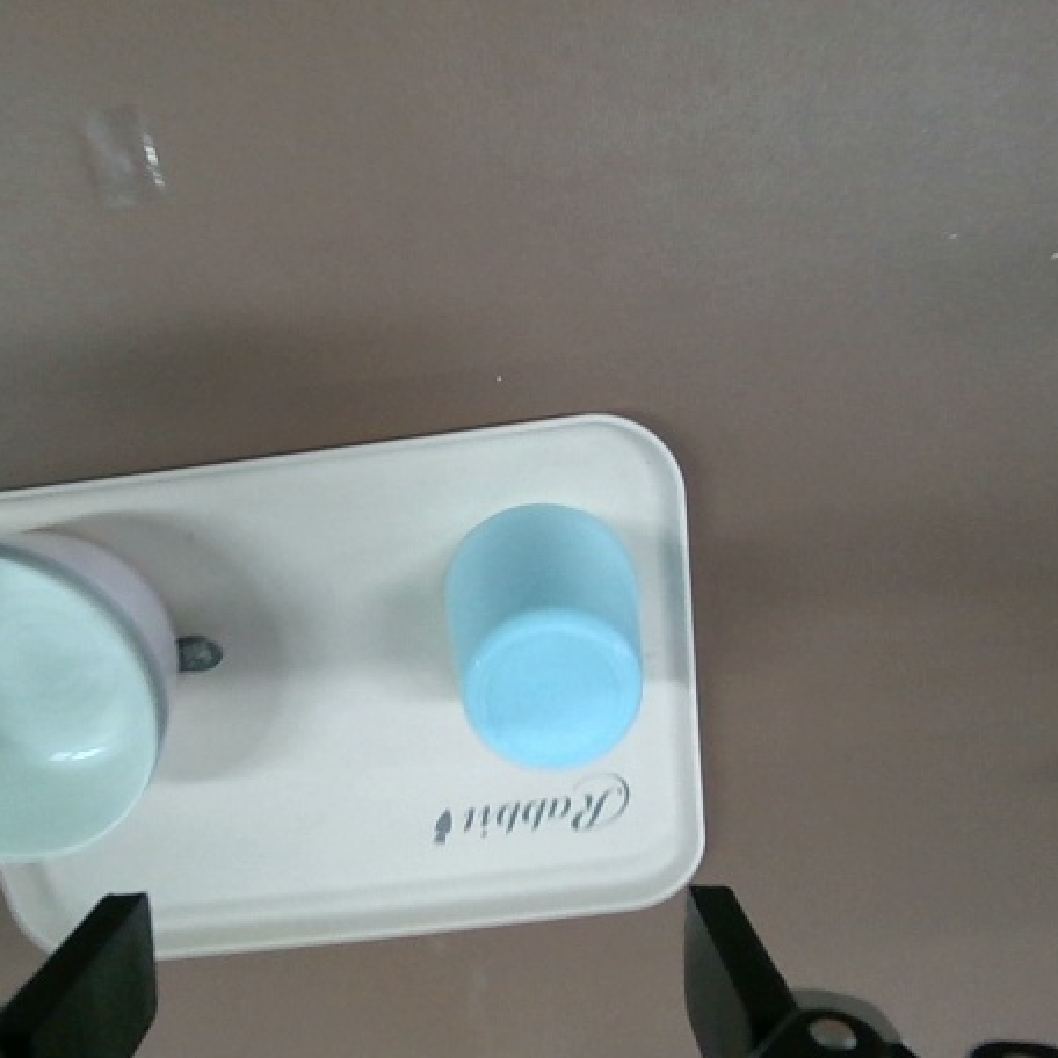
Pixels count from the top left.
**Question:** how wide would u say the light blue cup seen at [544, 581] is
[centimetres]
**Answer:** 6 centimetres.

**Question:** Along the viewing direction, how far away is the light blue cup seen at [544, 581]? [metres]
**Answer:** 0.29 metres.

